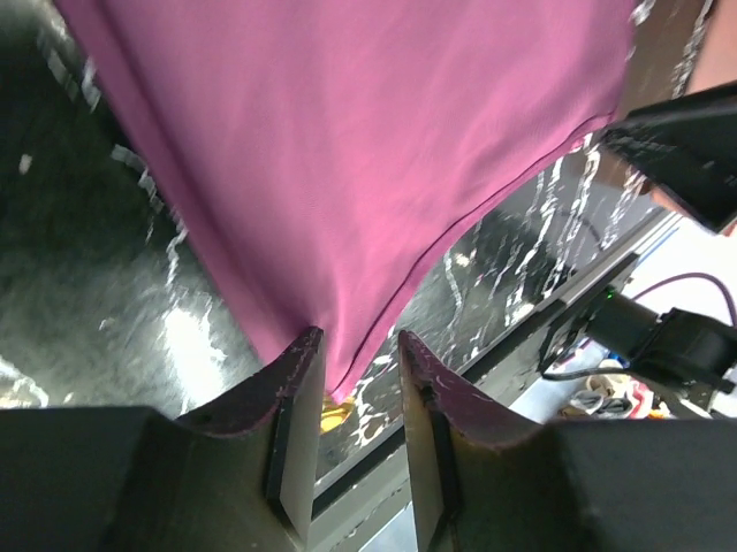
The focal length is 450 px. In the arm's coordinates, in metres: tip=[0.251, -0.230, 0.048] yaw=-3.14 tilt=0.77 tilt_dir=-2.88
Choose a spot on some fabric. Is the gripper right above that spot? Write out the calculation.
Fabric: pixel (326, 140)
Going straight down, the gripper lands at: (309, 293)
Error right in the picture: about 0.014 m
Error up in the picture: about 0.054 m
Picture right, in the arm's axes = (cos(yaw), sin(yaw)) = (cos(-3.14), sin(-3.14)) = (-1.000, -0.002)
Picture up, in the arm's axes = (-sin(yaw), cos(yaw)) = (0.002, -1.000)
Move = error right * picture right + error up * picture up = 0.014 * (-1.000, -0.002) + 0.054 * (0.002, -1.000) = (-0.014, -0.054) m
New position = tip + move = (0.251, -0.230) + (-0.014, -0.054) = (0.237, -0.284) m
Distance to move = sqrt((-0.014)^2 + (-0.054)^2) = 0.056 m
Lined up (within 0.02 m)? 0.056 >= 0.02, so no
